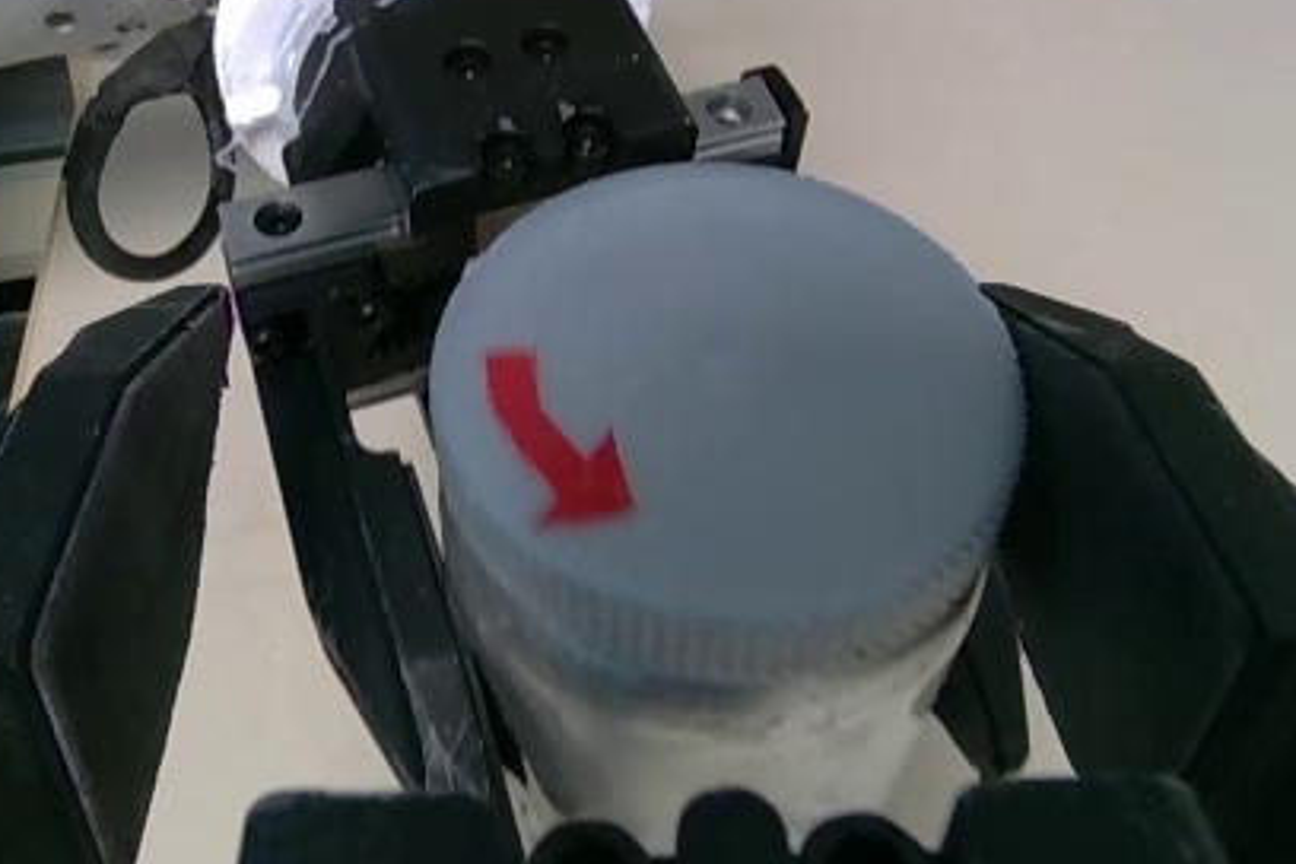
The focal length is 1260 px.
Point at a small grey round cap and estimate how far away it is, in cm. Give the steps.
Position in the image: (735, 417)
Opposite edges: (433, 424), (1024, 424)
Apparent span = 1024 - 433 = 591 px
Physical span: about 5.0 cm
Distance = focal length * physical span / apparent span = 1260 * 5.0 / 591 = 10.7 cm
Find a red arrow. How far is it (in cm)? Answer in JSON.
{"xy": [592, 493], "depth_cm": 10.4}
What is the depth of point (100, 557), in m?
0.086
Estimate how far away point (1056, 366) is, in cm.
10.5
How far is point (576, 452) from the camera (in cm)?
10.7
